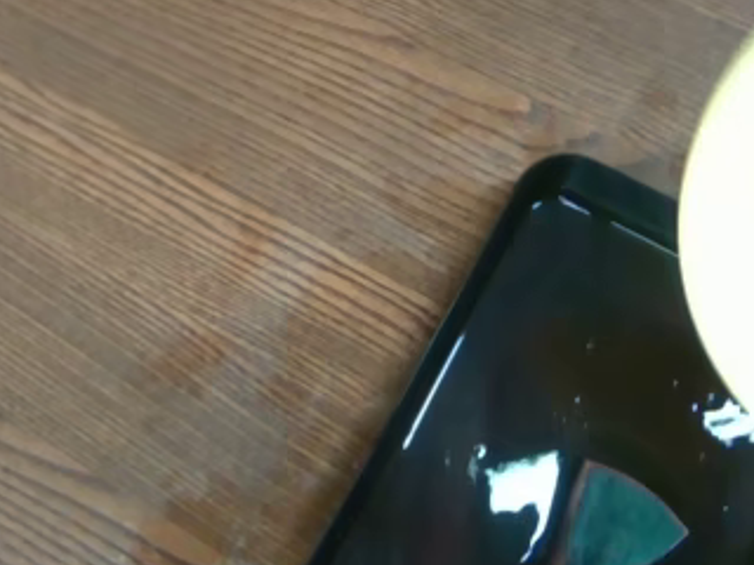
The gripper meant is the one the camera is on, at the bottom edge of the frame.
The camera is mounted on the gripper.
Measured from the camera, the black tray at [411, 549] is 0.368 metres away.
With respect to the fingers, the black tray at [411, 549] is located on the right.
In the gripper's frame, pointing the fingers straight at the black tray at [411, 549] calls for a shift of 0.022 metres right and 0.202 metres down.
